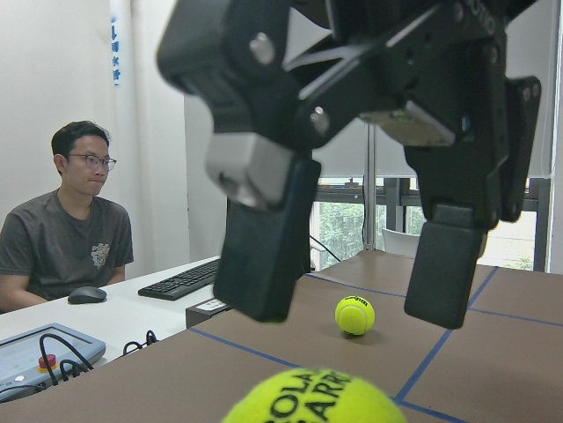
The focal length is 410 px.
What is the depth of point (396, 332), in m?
0.727
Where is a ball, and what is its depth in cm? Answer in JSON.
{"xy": [354, 313], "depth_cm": 69.8}
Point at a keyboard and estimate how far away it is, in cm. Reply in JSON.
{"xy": [182, 284], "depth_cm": 129.5}
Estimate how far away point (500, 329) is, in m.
0.735
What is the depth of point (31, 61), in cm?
201.7
